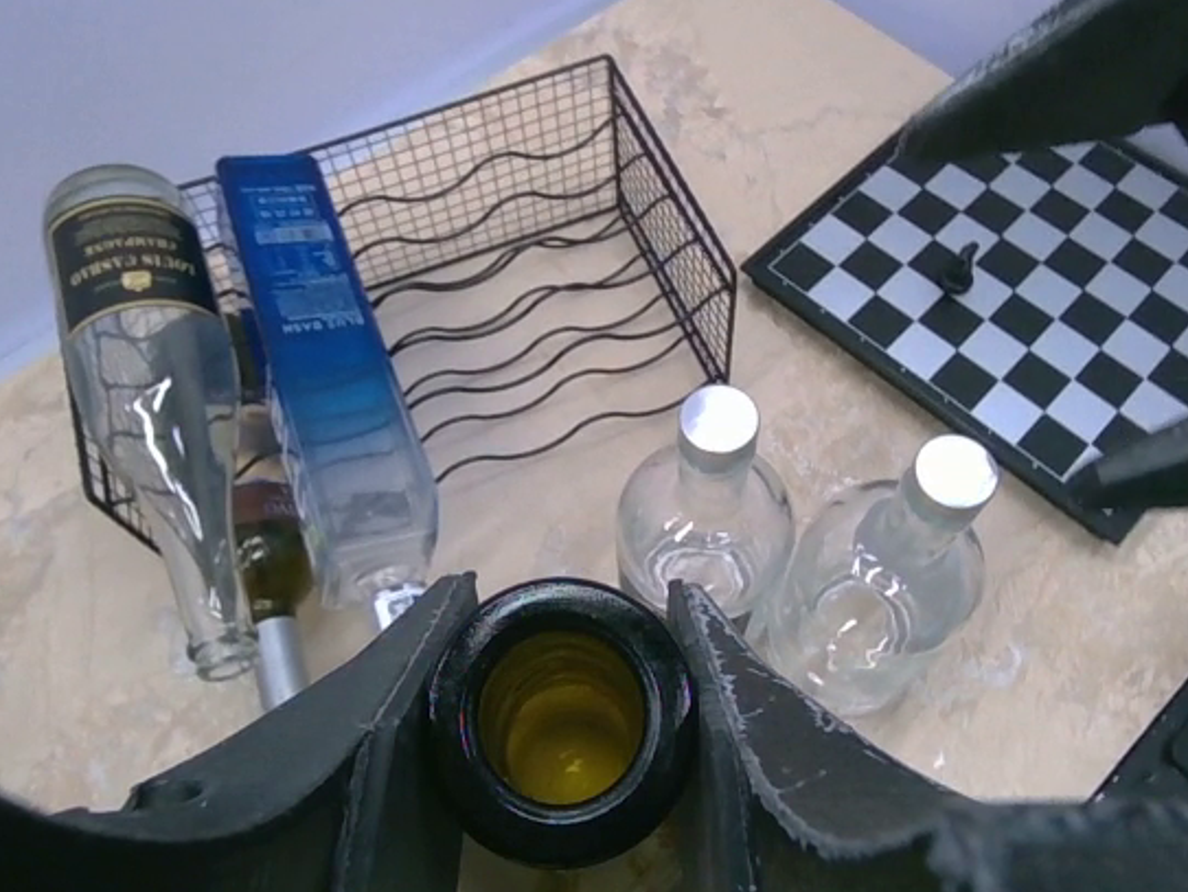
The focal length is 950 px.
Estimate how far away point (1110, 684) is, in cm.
57.0
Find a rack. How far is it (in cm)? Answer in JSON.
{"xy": [516, 202], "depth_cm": 75.7}
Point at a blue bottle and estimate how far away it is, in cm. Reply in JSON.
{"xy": [360, 472], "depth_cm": 46.4}
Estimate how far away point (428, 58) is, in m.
0.811
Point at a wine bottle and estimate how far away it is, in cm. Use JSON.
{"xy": [147, 351], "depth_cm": 48.6}
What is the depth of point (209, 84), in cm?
69.0
